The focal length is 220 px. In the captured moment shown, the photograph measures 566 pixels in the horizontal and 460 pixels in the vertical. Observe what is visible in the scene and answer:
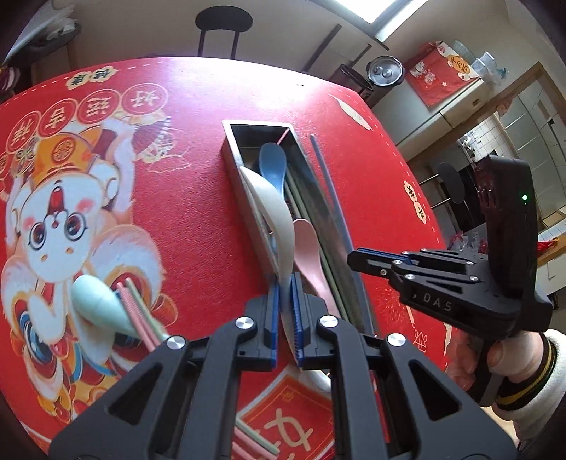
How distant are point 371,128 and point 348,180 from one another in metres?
0.27

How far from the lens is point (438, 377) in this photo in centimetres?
4.3

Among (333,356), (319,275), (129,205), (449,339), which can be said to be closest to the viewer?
(333,356)

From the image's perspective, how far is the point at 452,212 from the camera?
267.0cm

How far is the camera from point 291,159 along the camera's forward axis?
0.28 m

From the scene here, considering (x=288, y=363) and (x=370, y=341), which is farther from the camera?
(x=288, y=363)

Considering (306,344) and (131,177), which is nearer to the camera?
(306,344)

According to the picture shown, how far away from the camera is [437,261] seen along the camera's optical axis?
15.4 centimetres

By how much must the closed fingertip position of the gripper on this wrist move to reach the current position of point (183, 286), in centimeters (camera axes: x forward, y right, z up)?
(4.6, -8.9, -1.8)

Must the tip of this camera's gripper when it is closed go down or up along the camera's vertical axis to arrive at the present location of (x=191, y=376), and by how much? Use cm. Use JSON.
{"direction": "down", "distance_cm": 1.7}

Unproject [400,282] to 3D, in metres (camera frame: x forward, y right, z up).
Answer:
(0.125, 0.077, -0.036)

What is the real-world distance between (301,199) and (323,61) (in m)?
1.43

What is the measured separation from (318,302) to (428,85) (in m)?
1.91

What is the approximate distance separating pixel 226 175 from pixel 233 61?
12.29 inches

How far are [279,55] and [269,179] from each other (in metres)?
1.25

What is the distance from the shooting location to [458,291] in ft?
0.31

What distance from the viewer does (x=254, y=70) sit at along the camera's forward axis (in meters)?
0.36

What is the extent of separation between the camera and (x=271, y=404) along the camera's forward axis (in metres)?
0.16

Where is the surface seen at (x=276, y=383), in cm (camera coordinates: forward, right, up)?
(17.7, -0.6, -15.4)

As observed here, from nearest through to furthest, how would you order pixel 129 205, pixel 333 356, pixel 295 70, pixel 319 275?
pixel 333 356, pixel 129 205, pixel 319 275, pixel 295 70

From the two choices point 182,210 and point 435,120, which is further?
point 435,120

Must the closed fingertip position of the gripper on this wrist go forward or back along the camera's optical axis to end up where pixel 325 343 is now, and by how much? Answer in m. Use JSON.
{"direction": "back", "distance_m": 0.059}

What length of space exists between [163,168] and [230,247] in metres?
0.12

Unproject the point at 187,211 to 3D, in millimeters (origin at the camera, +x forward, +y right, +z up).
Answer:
(205, -96, 16)

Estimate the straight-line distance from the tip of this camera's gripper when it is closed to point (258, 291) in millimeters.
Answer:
87

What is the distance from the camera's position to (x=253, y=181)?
11.8 cm

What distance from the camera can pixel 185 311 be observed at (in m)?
0.17
